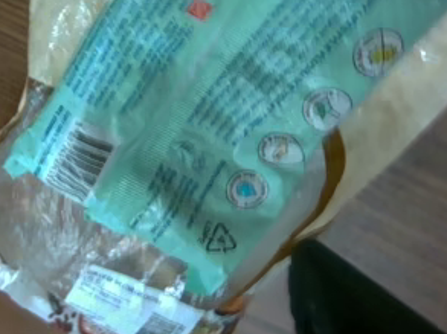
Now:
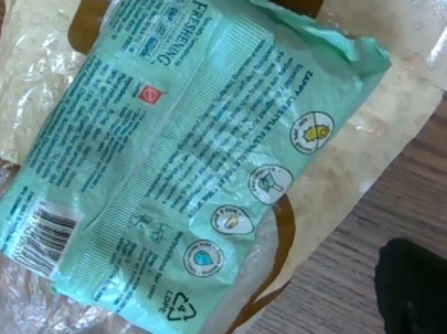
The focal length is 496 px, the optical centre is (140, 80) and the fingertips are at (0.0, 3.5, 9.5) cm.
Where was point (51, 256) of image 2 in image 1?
[86, 180]
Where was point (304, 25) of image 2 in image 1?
out of view
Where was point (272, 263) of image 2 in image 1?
[317, 199]
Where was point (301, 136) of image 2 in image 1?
[365, 56]
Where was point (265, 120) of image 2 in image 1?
[326, 38]
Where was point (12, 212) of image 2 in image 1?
[47, 133]
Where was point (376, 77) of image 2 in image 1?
out of view
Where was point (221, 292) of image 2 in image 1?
[263, 225]
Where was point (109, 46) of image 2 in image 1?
out of view
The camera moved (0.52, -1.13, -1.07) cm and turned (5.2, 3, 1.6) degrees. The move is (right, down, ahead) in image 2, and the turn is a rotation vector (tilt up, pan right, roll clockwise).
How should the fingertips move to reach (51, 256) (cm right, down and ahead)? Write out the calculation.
Same point in image 1: (86, 180)
Lens distortion: small
Corrected for the turn = (86, 180) rotated by (-5.2, -3, -1.6) degrees = (62, 231)
Parallax in y = 231 - 256 = -25 px
Pixels from centre = 231 - 80 = 151 px
Depth = (focal length * move down - pixels from centre * move ahead) / parallax = (496 * (-1.13) - 151 * (-1.07)) / (-25) = (-560.48 - (-161.57)) / (-25) = -398.91 / (-25) = 16.0 cm
Right of the camera = (x - centre x) * depth / focal length = (51 - 140) * 16.0 / 496 = -2.9 cm
Down from the camera = (y - centre y) * depth / focal length = (256 - 80) * 16.0 / 496 = 5.7 cm
Offset = (right, down, depth) - fingertips = (-2.9, 5.7, 16.0) - (0.0, 3.5, 9.5) = (-2.9, 2.2, 6.5) cm
Between the fingers? no
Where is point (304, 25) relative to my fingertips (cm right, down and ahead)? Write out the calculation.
Same point in image 1: out of view, so can't triangulate
Depth by eye: about 13.5 cm
Right of the camera = (x - centre x) * depth / focal length = (304 - 140) * 13.5 / 496 = 4.5 cm
Down from the camera = (y - centre y) * depth / focal length = (25 - 80) * 13.5 / 496 = -1.5 cm
Offset = (right, down, depth) - fingertips = (4.5, -1.5, 13.5) - (0.0, 3.5, 9.5) = (4.5, -5.0, 4.0) cm
Between the fingers? no
